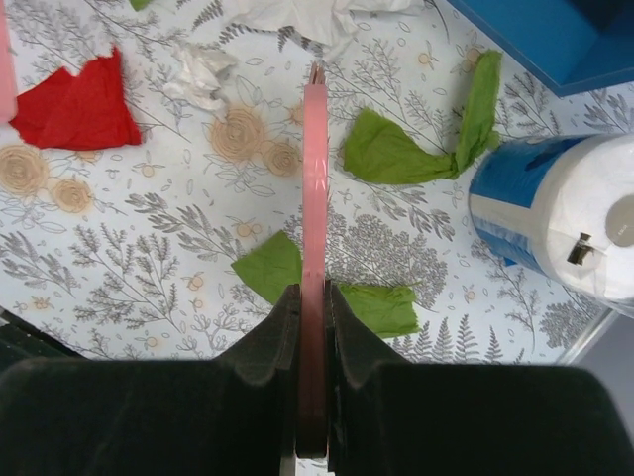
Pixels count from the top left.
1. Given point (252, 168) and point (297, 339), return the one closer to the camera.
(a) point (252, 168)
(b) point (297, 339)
(b)
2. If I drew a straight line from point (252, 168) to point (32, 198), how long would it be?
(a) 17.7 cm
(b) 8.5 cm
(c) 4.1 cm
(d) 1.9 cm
(a)
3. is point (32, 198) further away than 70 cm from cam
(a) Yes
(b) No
(b)
